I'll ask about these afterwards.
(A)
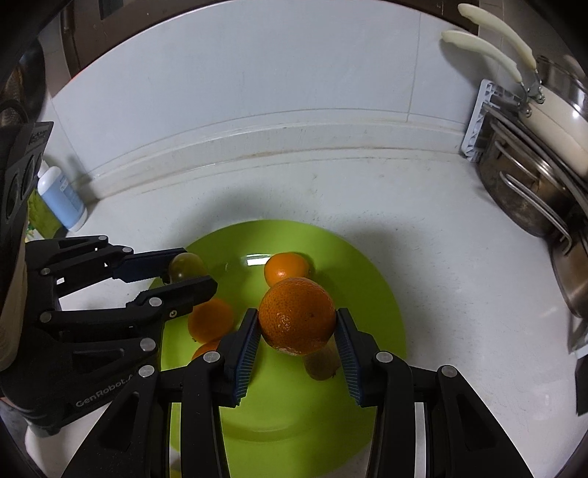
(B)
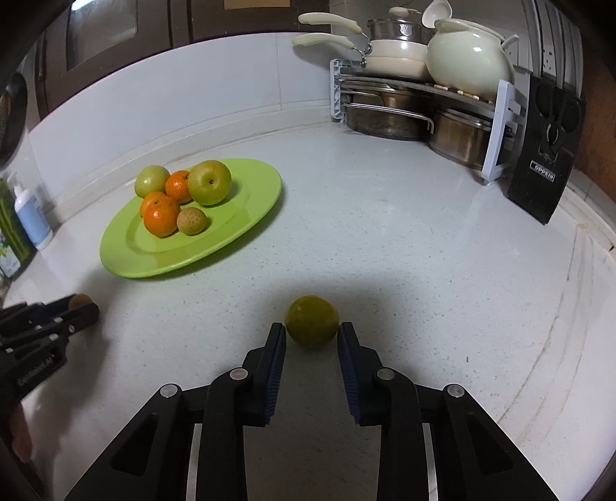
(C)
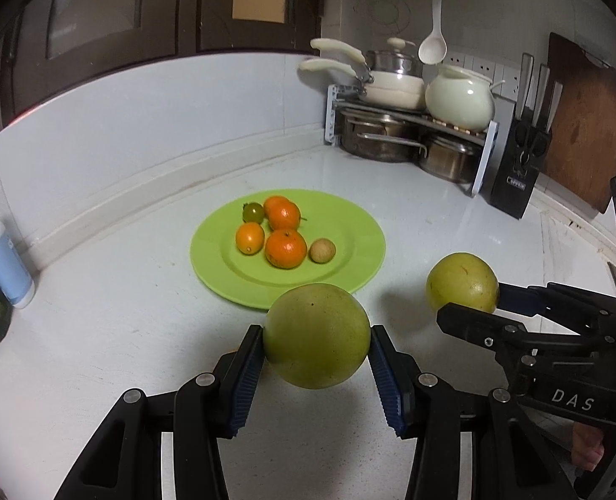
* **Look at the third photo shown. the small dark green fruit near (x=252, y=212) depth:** 31.6 centimetres
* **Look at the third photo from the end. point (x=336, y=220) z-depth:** 23.6 centimetres
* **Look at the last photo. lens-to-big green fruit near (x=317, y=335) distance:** 9.4 centimetres
